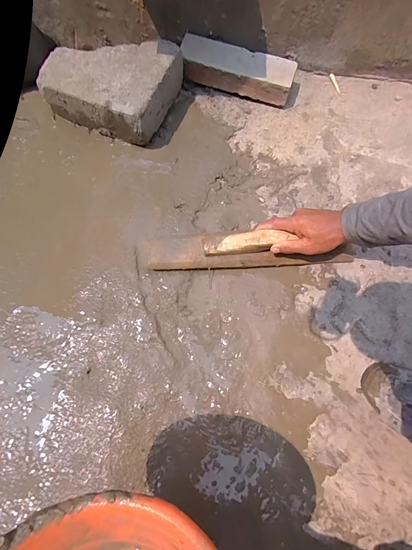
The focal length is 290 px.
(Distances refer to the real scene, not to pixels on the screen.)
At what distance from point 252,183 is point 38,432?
60.6cm

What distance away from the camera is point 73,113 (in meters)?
0.619

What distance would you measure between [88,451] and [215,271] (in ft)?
1.205

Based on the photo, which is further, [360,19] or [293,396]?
[360,19]

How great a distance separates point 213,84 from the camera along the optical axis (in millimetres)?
665

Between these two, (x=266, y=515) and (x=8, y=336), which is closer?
(x=266, y=515)

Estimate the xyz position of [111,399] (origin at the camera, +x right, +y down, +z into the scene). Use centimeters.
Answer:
(-16.0, 20.9, 49.1)

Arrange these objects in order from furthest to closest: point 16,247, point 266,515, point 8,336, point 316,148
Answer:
point 316,148
point 16,247
point 8,336
point 266,515

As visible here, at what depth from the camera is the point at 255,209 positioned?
0.607 meters

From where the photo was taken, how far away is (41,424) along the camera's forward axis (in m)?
0.485

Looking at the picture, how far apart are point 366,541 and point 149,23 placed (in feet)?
3.440

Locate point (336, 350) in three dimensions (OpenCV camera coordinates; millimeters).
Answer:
(233, 135, 523)

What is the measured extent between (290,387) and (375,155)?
0.527m

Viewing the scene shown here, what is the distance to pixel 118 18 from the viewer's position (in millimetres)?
645

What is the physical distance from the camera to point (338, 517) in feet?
1.481

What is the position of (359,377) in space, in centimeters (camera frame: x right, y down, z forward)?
(26.7, 17.8, 50.7)

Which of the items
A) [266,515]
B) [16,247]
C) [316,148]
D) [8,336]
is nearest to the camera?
[266,515]

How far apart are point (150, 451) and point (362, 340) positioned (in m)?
0.410

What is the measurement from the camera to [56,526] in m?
0.252

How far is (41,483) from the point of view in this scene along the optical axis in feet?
1.495

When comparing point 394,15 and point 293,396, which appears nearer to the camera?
point 293,396

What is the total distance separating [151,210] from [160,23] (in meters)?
0.426

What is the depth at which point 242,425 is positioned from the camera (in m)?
0.486
